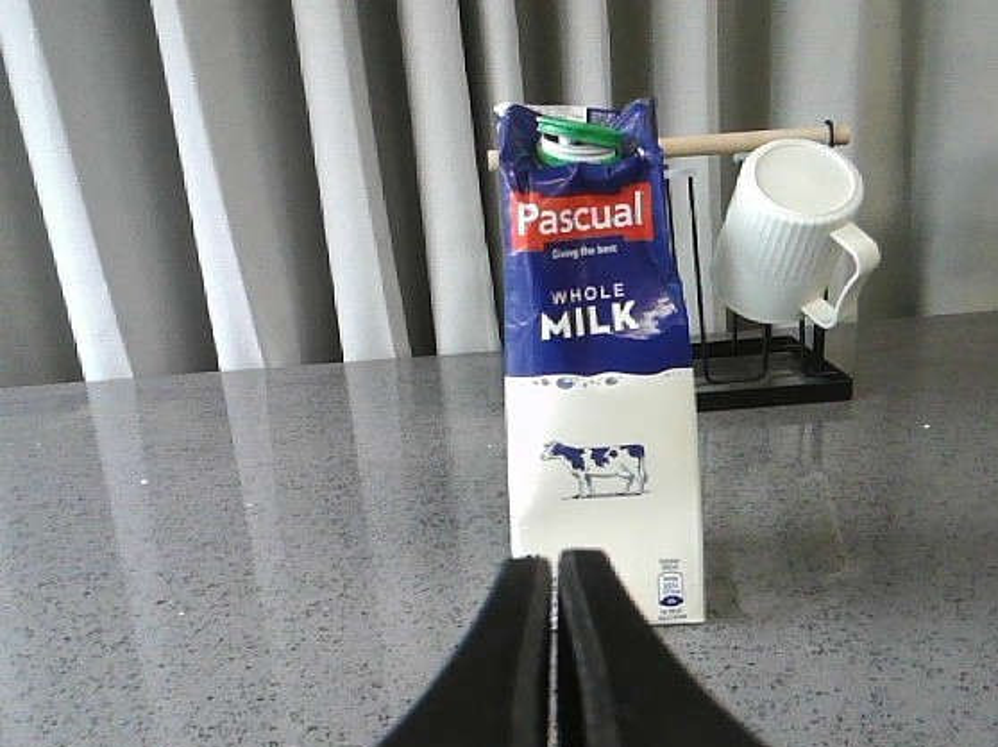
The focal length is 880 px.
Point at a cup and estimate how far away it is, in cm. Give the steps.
Location: (789, 231)
Edges: (776, 323), (830, 149)
Span in the image = √((830 − 776)² + (323 − 149)²) = 182 px
True span ≈ 11.6 cm
Depth = focal length × true span / span in the image = 880 × 11.6 / 182 = 56.1 cm
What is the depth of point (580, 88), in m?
0.72
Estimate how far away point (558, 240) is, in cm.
30.1
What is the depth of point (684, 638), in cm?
34.5
